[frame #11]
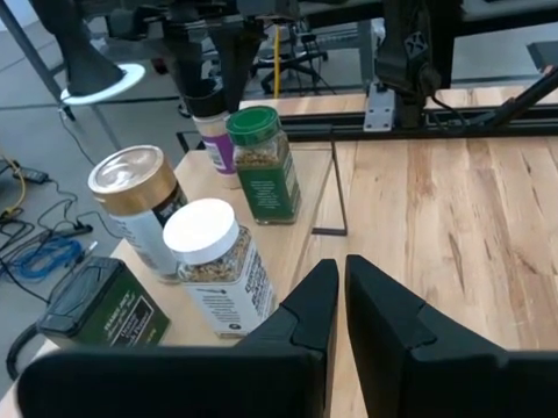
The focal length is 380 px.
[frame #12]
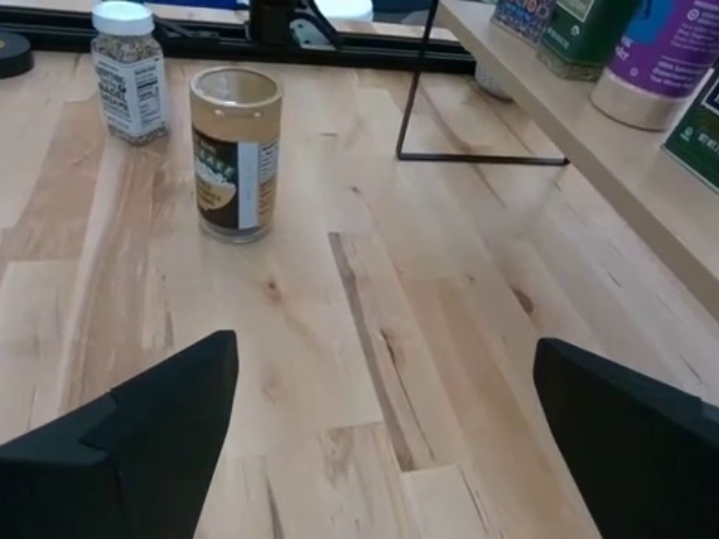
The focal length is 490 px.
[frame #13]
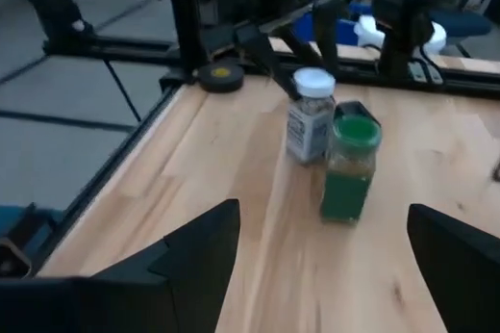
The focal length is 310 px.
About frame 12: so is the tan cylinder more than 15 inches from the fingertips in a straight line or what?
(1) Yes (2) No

(2)

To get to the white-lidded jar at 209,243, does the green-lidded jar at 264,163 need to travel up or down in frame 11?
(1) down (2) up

(1)

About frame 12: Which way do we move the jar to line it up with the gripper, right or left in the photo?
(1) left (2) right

(2)

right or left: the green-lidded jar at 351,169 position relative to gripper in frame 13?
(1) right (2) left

(1)

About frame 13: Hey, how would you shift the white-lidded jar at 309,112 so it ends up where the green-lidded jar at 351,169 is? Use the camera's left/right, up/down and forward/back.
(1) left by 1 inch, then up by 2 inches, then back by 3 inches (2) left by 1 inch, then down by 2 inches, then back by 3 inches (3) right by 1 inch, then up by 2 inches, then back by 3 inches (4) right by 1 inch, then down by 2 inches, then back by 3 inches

(4)

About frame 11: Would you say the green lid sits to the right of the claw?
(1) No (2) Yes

(1)

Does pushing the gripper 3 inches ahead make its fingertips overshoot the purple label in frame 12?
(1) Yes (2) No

(2)

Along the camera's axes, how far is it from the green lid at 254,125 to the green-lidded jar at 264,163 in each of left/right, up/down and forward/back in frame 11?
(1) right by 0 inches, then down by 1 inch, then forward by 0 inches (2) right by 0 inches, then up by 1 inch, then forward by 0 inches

(1)

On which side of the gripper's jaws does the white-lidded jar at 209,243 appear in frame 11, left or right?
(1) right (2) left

(2)

